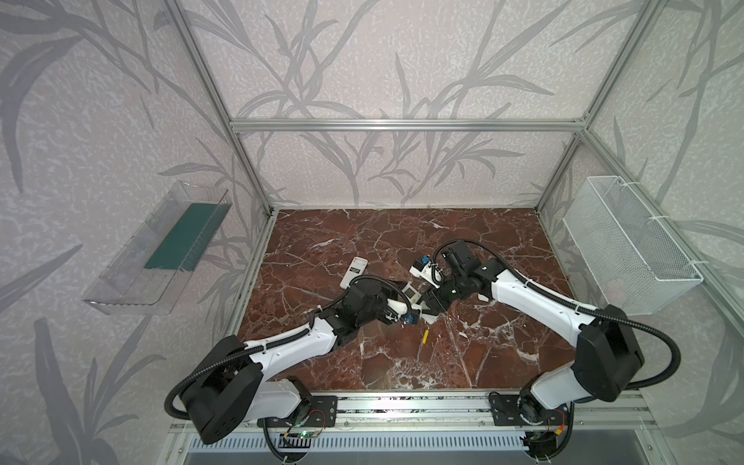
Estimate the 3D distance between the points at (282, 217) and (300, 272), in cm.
31.3
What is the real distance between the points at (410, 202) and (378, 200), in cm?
14.4
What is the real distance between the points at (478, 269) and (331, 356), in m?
0.52
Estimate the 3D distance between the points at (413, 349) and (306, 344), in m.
0.43
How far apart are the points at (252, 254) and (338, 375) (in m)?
0.62
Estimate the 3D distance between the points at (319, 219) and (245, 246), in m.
0.31
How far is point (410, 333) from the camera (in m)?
0.90
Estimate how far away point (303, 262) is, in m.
1.08
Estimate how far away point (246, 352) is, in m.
0.44
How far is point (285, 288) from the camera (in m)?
1.01
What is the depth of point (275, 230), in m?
1.18
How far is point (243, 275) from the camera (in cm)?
109.4
